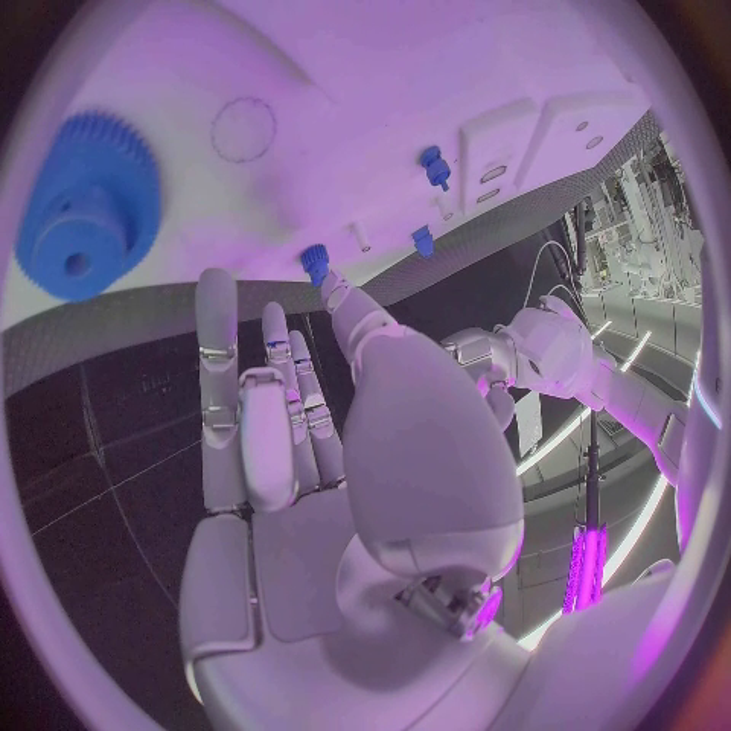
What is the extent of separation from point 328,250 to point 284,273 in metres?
0.042

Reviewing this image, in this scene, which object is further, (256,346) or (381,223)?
(256,346)

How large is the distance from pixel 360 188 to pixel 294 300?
0.170m

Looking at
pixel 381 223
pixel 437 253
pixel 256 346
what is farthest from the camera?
pixel 256 346

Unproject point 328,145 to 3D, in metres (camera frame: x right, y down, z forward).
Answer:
(-0.013, -0.077, 0.070)

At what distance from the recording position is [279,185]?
79mm

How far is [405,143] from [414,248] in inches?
7.25

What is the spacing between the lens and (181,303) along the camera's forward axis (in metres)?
0.116

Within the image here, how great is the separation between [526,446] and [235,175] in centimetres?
142.2

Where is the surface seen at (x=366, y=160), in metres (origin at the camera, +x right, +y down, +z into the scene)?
(0.004, -0.086, 0.087)

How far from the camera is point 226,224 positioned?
0.082 metres

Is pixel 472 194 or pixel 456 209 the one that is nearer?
pixel 472 194

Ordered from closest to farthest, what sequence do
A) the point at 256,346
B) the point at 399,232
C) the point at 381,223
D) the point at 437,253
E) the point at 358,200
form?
the point at 358,200, the point at 381,223, the point at 399,232, the point at 437,253, the point at 256,346

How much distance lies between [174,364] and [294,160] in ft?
2.059

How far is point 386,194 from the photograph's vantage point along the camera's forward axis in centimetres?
12.1

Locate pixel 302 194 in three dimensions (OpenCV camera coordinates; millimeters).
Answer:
(-30, -73, 92)

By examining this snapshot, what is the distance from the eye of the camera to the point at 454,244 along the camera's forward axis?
1.020 ft

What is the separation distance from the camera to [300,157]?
70 mm

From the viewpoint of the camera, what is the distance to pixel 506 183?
13.4cm

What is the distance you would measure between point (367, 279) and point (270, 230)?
21.4 cm

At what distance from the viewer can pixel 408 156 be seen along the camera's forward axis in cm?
9.2

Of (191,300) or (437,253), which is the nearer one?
(191,300)

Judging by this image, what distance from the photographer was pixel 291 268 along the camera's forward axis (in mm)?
166
